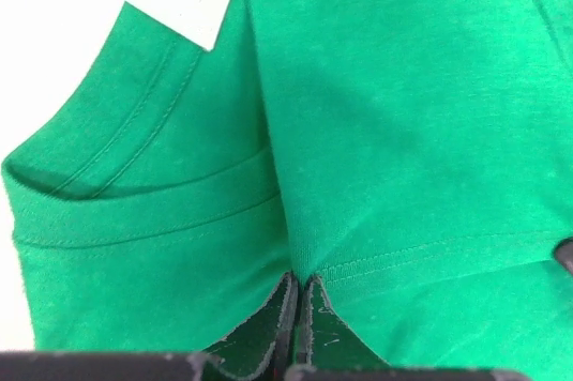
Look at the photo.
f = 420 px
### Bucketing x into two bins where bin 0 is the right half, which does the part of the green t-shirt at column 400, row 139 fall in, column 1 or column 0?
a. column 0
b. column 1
a

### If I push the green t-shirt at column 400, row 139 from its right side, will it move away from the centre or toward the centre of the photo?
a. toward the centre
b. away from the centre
a

